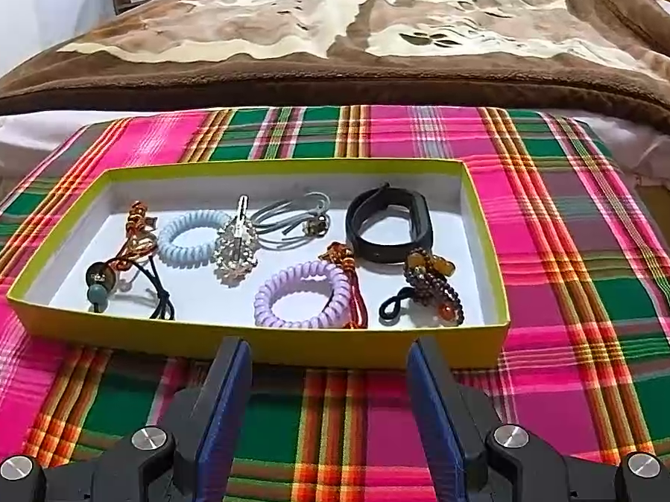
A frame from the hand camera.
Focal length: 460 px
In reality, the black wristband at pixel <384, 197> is 5.3 centimeters wide.
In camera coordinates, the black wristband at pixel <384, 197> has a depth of 31.2 centimeters.
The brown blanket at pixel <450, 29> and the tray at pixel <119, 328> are 100.7 centimeters apart.
